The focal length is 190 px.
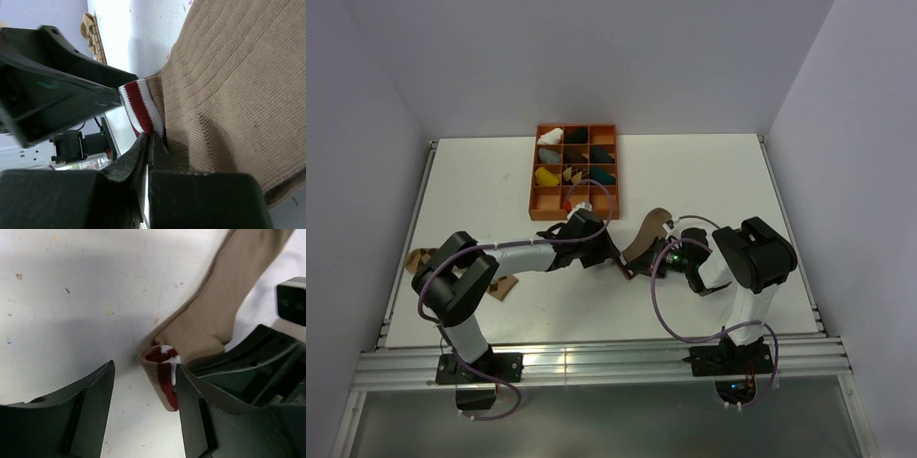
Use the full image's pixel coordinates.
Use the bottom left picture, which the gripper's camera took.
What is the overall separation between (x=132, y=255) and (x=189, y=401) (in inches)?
4.26

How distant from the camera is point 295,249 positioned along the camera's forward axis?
10.47 inches

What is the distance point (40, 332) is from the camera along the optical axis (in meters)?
0.120

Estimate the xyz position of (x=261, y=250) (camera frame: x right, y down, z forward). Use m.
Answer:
(0.125, -0.108, 0.212)

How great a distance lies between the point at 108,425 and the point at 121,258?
151 mm

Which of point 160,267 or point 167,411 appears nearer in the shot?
point 160,267

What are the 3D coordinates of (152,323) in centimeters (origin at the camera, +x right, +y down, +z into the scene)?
(0.0, -1.9, 16.9)

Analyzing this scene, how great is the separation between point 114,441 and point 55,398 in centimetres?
14.6

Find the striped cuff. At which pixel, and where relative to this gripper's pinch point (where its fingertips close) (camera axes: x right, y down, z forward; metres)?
[162,372], offset (0.015, 0.005, 0.010)

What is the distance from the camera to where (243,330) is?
10.45 inches

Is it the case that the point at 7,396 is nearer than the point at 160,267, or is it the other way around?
the point at 7,396

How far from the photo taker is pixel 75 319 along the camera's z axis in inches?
5.11

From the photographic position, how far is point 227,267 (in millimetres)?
196

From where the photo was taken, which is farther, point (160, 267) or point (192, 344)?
point (192, 344)

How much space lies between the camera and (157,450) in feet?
0.818

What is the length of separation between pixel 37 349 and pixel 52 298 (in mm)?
36

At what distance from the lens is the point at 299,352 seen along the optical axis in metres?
0.167

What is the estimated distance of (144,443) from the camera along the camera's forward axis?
0.747 ft
